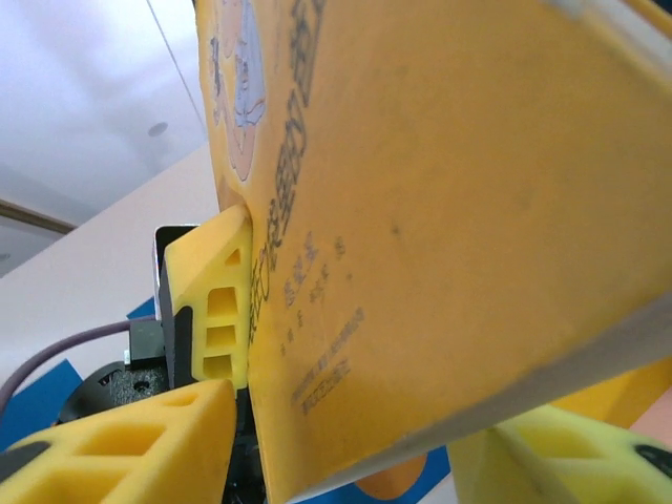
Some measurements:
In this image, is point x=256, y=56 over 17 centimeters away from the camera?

Nope

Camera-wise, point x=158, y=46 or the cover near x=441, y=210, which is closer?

cover near x=441, y=210

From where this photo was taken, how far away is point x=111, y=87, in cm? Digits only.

220.1

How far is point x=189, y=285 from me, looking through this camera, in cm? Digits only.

12.9

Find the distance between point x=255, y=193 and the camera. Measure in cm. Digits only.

12.6

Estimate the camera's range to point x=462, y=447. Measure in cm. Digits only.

8.0

